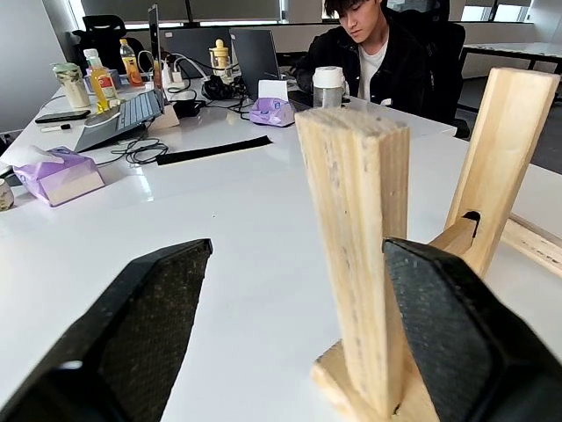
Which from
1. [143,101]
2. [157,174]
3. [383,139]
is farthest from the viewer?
[143,101]

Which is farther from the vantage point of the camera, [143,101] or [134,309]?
[143,101]

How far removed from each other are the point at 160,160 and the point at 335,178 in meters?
0.65

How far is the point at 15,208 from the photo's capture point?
507 millimetres

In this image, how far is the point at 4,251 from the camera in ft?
1.33

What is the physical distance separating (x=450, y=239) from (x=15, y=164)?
0.71 m

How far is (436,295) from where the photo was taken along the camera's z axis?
0.07 metres

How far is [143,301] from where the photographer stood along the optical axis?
6.0cm

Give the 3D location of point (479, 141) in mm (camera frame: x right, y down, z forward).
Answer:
(162, -74, 225)

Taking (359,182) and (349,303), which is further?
(349,303)

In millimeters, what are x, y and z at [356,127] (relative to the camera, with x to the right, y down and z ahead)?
(27, -40, 106)

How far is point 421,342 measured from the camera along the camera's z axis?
0.241 feet

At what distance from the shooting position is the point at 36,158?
0.49 metres

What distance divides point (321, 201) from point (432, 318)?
3.05 inches

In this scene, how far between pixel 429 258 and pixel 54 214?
0.63m

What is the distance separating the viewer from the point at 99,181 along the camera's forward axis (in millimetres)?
560

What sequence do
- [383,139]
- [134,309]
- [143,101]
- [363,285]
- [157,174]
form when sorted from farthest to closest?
[143,101], [157,174], [363,285], [383,139], [134,309]

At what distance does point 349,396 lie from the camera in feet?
0.65

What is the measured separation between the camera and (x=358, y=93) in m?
1.09

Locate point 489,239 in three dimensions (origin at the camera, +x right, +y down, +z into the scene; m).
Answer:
(0.187, 0.010, 0.248)

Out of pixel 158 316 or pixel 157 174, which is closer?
pixel 158 316

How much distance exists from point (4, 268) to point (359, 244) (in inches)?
19.97

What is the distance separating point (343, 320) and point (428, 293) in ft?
0.37
